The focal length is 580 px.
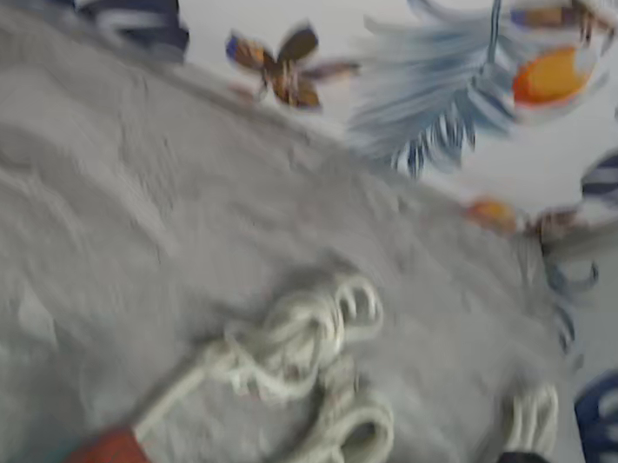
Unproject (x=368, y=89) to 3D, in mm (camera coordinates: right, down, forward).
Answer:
(54, -131, 569)

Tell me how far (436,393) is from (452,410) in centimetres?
2.6

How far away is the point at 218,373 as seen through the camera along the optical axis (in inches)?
17.97

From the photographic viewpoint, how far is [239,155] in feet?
1.790

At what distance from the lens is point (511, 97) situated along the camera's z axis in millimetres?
600

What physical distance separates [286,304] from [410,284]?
0.183 metres

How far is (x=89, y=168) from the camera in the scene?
17.07 inches

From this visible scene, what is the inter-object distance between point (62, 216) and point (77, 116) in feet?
0.274

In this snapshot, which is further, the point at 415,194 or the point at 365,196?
the point at 415,194

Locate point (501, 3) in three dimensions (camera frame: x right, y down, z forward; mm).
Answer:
(156, -178, 494)

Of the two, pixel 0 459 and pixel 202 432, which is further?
pixel 202 432

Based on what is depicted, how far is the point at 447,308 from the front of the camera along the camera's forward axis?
684mm

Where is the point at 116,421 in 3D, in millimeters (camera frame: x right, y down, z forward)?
(-133, 119, 393)

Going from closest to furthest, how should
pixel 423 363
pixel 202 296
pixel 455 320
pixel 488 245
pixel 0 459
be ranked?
pixel 0 459 < pixel 202 296 < pixel 423 363 < pixel 455 320 < pixel 488 245

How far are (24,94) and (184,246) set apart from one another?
16.8cm

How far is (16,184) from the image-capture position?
38.9 cm

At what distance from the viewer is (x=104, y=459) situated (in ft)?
1.016

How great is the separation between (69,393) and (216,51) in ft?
0.964

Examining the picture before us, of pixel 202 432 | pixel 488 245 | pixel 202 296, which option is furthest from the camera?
pixel 488 245

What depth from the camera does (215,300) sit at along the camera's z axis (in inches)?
18.78

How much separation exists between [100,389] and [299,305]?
19.6 centimetres

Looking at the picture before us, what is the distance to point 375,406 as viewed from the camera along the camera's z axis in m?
0.539

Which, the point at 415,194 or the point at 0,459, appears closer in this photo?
the point at 0,459
